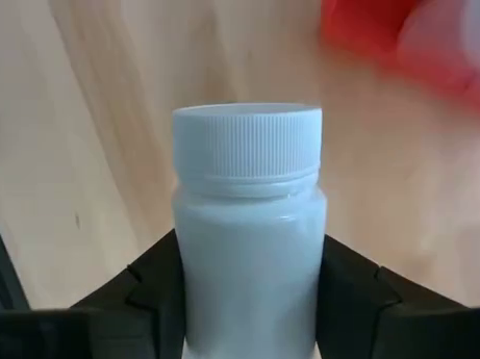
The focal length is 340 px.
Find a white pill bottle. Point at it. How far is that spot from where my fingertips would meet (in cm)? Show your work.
Where the fingertips would meet: pixel (251, 243), depth ≈ 10.9 cm
White pill bottle: pixel (249, 201), depth ≈ 7.1 cm
Forward = object depth − fingertip depth = 7.1 − 10.9 = -3.8 cm
Right of the fingertips ≈ -0.4 cm
Down from the fingertips ≈ -1.5 cm
Distance = √(forward² + right² + down²) = √((-3.8)² + (-0.4)² + (-1.5)²) = 4.1 cm
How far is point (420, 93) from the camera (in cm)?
17.5
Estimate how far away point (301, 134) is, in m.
0.071
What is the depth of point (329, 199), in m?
0.184
